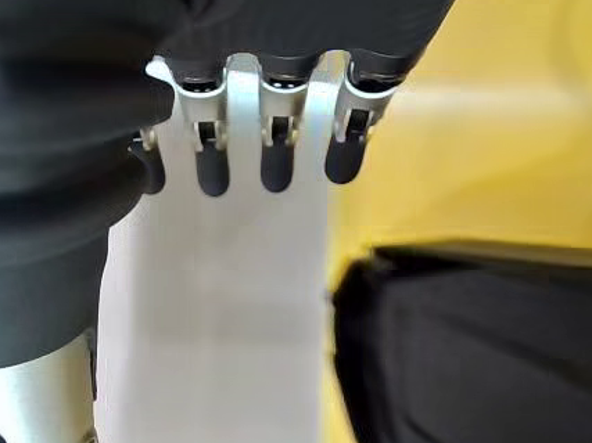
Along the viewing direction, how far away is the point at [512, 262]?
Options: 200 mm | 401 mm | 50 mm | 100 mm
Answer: 200 mm
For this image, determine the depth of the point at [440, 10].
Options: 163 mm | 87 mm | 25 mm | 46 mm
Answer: 87 mm
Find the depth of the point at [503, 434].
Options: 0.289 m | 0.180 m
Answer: 0.180 m
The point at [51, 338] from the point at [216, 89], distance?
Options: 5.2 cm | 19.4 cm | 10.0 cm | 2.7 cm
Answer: 10.0 cm
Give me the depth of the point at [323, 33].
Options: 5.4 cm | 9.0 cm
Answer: 9.0 cm
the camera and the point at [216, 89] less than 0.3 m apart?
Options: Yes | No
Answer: Yes
